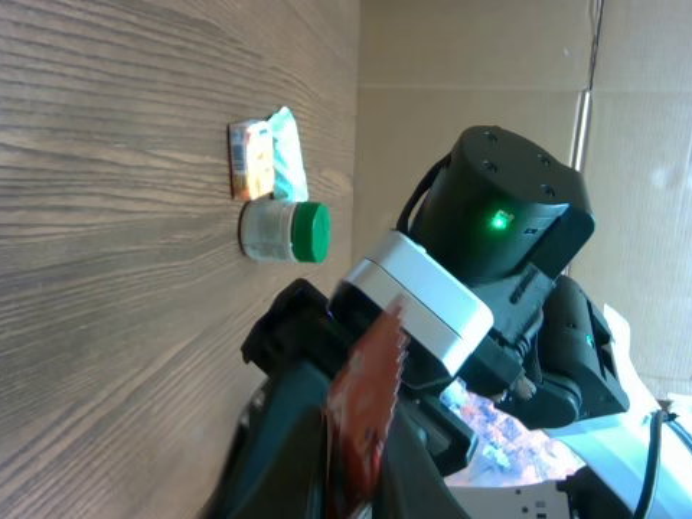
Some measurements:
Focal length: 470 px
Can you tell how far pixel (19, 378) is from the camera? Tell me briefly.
It's roughly 26 centimeters from the lens.
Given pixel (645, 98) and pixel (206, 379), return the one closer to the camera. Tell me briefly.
Should be pixel (206, 379).
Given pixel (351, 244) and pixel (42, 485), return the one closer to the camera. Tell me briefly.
pixel (42, 485)
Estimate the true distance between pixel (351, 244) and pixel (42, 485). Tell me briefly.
Around 78 centimeters, point to point.
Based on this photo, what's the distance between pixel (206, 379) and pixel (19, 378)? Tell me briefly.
My estimate is 21 centimeters.
